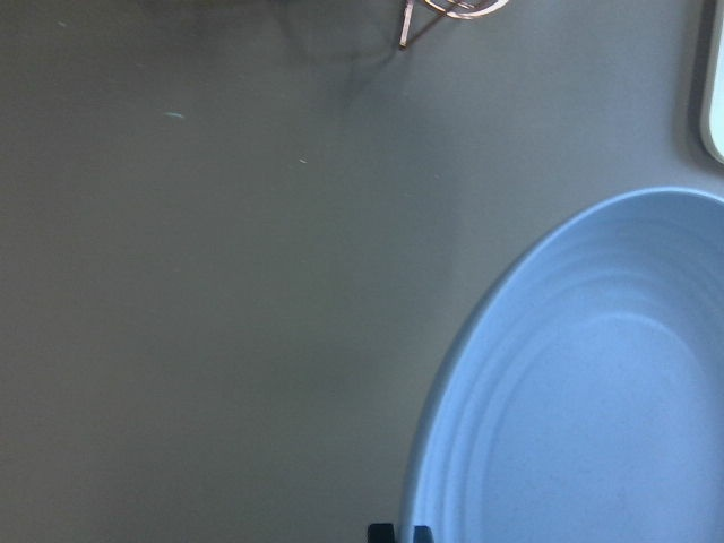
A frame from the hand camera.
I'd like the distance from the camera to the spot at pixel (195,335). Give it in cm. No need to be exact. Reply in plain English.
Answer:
The depth of the spot at pixel (195,335) is 30 cm.
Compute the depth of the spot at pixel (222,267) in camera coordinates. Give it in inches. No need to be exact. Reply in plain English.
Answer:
The depth of the spot at pixel (222,267) is 12 in.
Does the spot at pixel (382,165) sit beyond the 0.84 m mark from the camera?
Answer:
no
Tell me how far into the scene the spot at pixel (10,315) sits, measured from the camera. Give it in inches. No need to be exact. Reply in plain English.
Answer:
From where the picture was taken, the spot at pixel (10,315) is about 11 in away.
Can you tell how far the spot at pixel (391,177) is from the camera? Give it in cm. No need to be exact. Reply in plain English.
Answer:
The range from the camera to the spot at pixel (391,177) is 34 cm.
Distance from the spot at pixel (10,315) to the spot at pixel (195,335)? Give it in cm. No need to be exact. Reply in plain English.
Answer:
From the spot at pixel (195,335) to the spot at pixel (10,315) it is 9 cm.
